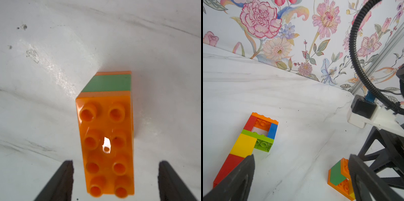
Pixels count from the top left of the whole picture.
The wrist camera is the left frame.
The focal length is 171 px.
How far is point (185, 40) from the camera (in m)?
0.139
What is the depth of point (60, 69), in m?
0.155
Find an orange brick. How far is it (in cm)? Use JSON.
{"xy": [106, 131], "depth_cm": 9.8}
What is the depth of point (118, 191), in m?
0.105
